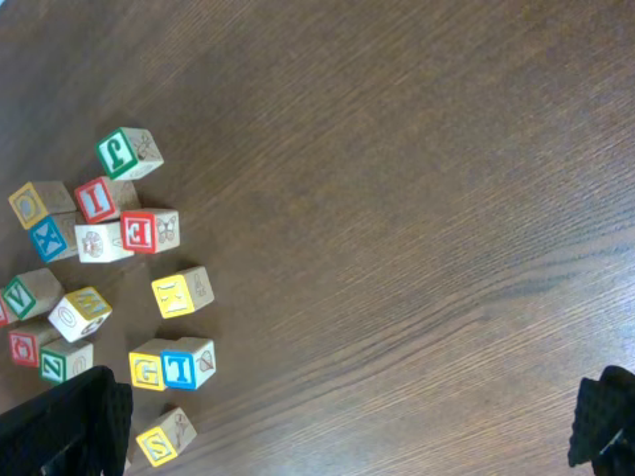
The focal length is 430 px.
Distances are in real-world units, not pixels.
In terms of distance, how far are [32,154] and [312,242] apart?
270mm

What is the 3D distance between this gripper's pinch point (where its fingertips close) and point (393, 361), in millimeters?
238

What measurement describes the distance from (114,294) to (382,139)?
27.1 cm

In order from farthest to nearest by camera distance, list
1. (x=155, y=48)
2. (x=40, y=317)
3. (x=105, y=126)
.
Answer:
(x=40, y=317) > (x=105, y=126) > (x=155, y=48)

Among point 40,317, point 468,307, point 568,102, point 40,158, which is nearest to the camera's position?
point 568,102

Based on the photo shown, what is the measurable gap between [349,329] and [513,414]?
131 millimetres

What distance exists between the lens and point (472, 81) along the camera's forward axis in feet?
0.890

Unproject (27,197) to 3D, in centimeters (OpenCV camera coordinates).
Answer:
(-23.7, -3.3, 35.6)

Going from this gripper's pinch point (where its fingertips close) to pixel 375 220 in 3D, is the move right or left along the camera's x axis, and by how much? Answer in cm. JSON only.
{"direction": "right", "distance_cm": 3.8}

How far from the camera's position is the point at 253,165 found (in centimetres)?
32.6

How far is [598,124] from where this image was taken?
0.254 metres

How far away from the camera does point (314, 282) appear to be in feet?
1.073

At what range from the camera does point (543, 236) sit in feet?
0.900

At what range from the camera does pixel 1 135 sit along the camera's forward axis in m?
0.394

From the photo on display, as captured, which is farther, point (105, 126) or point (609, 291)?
point (105, 126)

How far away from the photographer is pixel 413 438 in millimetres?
326

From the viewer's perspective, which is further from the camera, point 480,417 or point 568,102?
point 480,417

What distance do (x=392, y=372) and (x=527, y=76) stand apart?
0.733 ft

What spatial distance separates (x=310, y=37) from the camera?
0.975 feet

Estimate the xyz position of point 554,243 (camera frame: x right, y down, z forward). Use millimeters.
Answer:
(154, 4, 273)

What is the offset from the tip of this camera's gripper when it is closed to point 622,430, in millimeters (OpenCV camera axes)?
(50, -1, -22)

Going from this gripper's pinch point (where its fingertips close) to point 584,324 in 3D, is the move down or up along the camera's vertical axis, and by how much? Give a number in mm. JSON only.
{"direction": "down", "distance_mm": 22}

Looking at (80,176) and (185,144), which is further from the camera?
(80,176)

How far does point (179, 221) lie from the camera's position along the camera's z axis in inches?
13.90

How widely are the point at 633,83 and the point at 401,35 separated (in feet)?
0.466

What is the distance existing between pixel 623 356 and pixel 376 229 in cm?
18.2

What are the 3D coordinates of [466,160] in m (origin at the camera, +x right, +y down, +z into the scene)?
(0.099, -0.051, 0.280)
